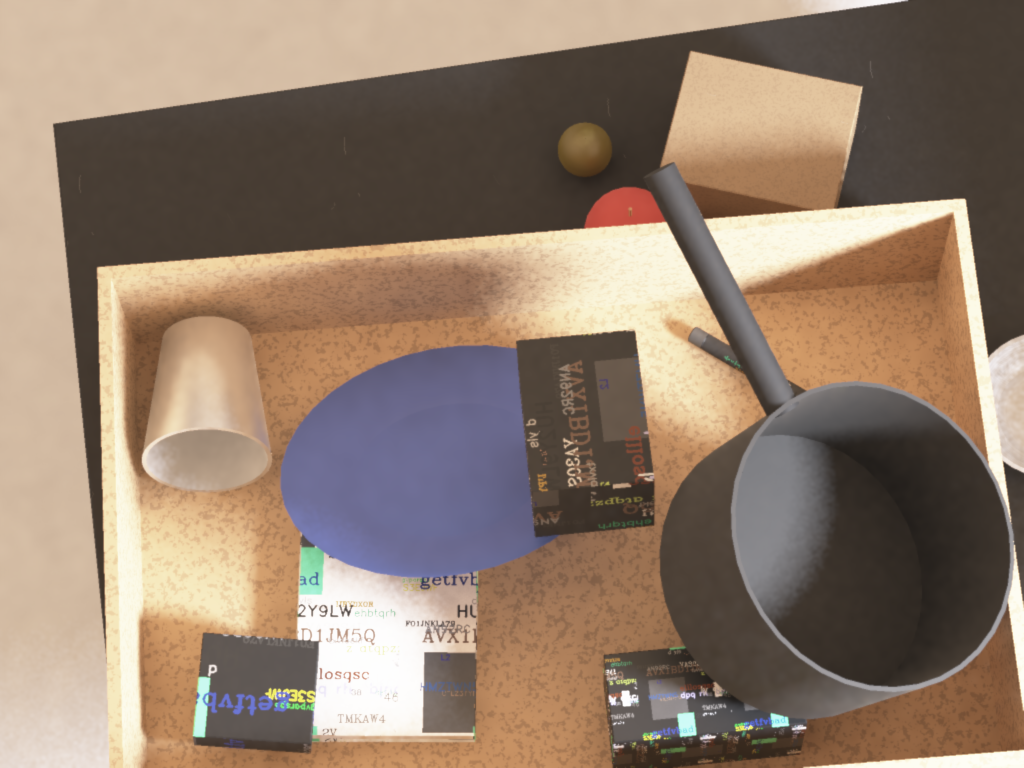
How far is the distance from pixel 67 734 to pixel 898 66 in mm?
1204

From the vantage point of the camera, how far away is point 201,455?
216.2cm

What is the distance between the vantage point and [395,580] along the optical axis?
2.111m

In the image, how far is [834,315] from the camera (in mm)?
2194

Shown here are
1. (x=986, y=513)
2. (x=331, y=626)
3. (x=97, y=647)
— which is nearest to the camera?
(x=986, y=513)

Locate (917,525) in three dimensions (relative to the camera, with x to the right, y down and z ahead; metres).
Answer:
(0.272, 0.095, 2.039)

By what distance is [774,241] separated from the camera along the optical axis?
2.118 metres

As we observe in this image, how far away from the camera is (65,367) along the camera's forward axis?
3.175 m

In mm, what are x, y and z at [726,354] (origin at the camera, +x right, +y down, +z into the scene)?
(153, -21, 2172)

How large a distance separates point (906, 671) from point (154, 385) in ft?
1.842

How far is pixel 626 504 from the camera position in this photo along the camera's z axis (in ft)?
6.572

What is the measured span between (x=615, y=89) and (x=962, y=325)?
34.3cm

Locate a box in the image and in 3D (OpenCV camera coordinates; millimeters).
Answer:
(760,138), at (178, -176, 2175)

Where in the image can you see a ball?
(584,149)

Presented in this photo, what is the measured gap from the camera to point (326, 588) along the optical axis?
2.110 m

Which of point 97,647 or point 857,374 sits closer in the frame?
point 857,374

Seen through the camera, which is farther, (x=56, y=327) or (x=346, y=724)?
(x=56, y=327)

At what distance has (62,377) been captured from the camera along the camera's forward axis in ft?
10.403

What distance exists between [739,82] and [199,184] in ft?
1.331
